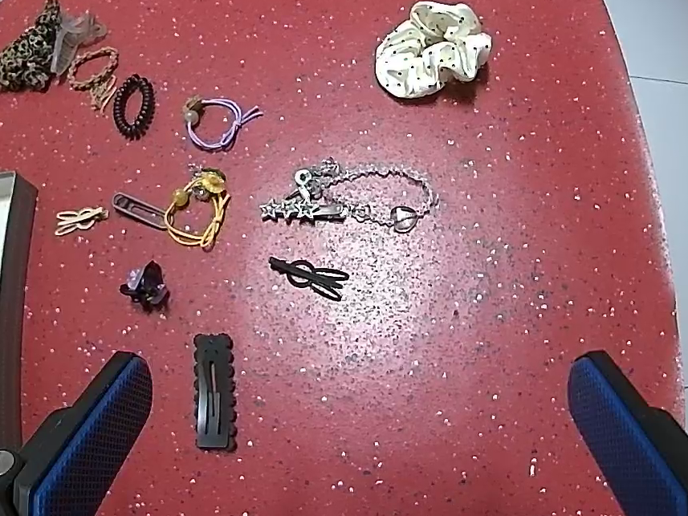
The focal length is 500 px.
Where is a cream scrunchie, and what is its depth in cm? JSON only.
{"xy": [433, 50], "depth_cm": 36.6}
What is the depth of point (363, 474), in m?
0.289
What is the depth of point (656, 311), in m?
0.316
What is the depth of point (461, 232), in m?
0.348
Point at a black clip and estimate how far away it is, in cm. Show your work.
Position in the image: (311, 277)
Endpoints: (269, 263), (343, 287)
Size in the image = √((343 - 269)² + (287 - 263)²) = 78 px
Actual size ≈ 5.4 cm
Distance = focal length · actual size / size in the image = 500 · 5.4 / 78 = 34.6 cm
